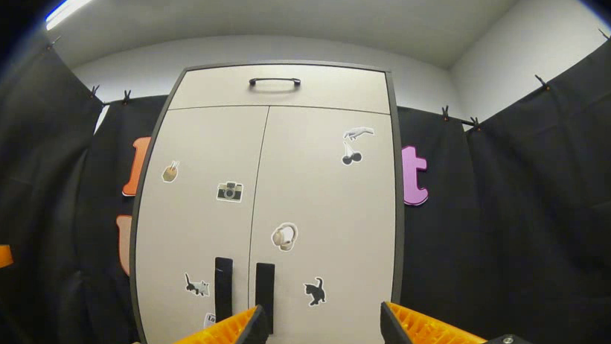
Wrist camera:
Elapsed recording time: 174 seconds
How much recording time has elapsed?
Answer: 174 seconds of recording time have elapsed.
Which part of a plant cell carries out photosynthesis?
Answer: The chloroplast
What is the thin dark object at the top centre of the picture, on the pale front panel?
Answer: It is a drawer handle.
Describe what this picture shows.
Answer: A pale cabinet with a drawer, two doors and assorted stickers stands in front of black curtains, with orange gripper fingers visible at the bottom.
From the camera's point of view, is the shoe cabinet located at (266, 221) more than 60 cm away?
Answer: No
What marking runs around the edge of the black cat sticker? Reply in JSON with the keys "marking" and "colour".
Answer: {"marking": "outline", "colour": "white"}
